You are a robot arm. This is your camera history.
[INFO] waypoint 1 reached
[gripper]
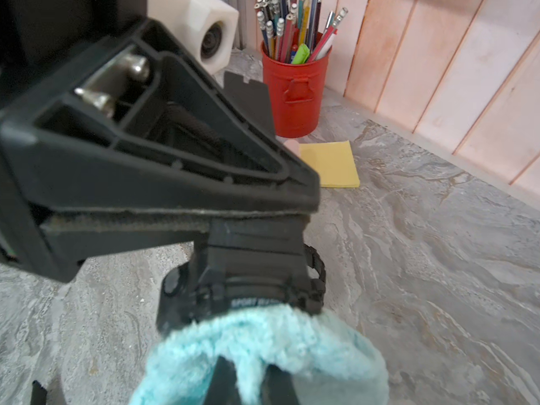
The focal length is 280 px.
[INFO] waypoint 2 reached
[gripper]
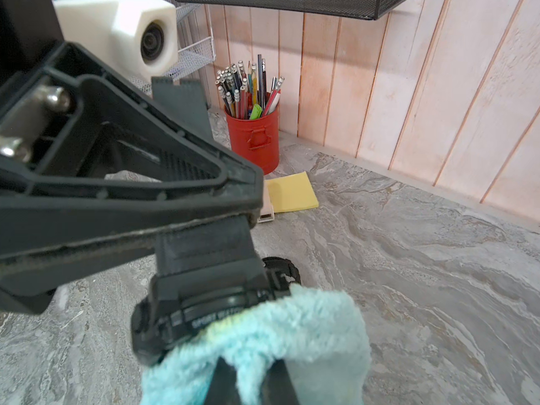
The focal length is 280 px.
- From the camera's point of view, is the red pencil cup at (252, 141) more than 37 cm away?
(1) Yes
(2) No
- (1)
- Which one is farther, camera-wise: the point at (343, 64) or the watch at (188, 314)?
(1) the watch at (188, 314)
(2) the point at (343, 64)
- (2)
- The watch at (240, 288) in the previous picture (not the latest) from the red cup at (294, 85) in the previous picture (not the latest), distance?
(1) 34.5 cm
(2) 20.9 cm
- (1)
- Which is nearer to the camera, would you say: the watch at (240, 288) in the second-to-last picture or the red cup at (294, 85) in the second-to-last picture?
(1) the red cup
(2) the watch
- (2)
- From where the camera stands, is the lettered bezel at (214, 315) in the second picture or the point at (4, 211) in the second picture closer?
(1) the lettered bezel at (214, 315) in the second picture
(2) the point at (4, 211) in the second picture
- (2)
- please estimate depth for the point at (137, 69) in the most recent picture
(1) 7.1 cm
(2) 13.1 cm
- (2)
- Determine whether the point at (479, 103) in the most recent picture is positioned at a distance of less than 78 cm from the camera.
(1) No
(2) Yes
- (2)
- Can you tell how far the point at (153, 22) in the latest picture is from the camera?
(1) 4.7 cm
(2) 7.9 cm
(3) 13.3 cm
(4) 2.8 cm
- (3)
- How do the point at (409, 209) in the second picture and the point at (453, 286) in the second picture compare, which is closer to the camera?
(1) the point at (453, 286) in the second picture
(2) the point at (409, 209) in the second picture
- (1)
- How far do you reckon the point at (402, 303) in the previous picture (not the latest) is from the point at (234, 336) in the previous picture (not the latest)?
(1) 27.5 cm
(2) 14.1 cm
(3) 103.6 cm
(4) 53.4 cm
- (1)
